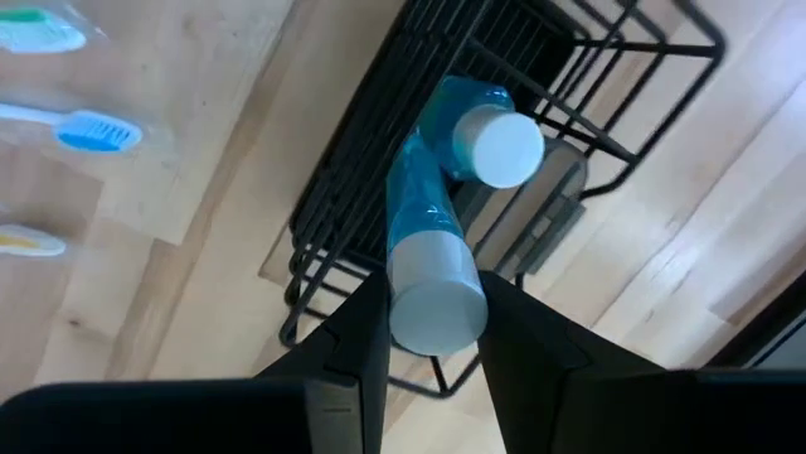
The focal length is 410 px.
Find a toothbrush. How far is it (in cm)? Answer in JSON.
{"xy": [93, 133], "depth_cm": 18.1}
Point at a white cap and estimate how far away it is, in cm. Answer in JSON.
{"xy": [437, 317], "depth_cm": 8.9}
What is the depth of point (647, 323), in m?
0.310
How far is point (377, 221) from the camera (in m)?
0.231
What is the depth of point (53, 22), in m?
0.168
